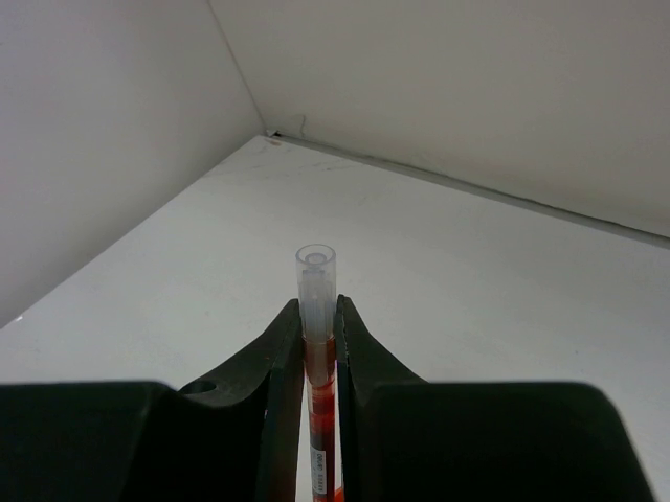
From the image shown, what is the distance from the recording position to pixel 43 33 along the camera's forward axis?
502 millimetres

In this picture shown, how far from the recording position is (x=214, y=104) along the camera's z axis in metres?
0.691

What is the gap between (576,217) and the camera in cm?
43.6

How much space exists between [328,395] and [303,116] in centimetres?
59.4

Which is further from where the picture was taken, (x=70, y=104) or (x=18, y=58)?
(x=70, y=104)

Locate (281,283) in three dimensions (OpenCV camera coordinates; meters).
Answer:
(-0.063, 0.034, 0.464)

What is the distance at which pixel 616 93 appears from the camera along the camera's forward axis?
13.48 inches

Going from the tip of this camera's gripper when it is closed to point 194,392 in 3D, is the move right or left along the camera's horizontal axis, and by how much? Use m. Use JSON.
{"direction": "left", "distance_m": 0.019}

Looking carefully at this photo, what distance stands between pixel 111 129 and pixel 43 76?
9.8 cm

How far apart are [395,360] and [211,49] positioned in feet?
2.305

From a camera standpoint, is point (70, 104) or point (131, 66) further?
point (131, 66)

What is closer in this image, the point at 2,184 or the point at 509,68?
the point at 509,68

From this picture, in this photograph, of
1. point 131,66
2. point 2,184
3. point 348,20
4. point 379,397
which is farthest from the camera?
point 131,66

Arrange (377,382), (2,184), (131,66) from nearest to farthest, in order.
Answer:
(377,382)
(2,184)
(131,66)

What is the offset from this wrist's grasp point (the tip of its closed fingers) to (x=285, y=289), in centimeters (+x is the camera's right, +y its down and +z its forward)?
(-5.2, 2.0, 30.8)

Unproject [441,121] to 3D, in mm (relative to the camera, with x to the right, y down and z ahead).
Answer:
(123, -156, 487)

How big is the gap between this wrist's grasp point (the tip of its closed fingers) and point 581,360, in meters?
0.274

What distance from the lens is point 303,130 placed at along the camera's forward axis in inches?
27.29

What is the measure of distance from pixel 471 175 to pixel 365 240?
6.32 inches

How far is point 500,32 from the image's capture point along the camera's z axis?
0.372 meters

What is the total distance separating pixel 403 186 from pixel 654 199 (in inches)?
10.29

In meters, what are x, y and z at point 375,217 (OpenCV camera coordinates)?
(0.046, -0.045, 0.504)

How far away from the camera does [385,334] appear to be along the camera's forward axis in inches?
15.22

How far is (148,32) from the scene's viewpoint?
58.4 cm

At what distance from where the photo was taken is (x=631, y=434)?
0.283 meters

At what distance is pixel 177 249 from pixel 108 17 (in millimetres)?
322

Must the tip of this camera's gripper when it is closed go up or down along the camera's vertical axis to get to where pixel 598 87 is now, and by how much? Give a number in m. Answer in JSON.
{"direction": "up", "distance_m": 0.161}
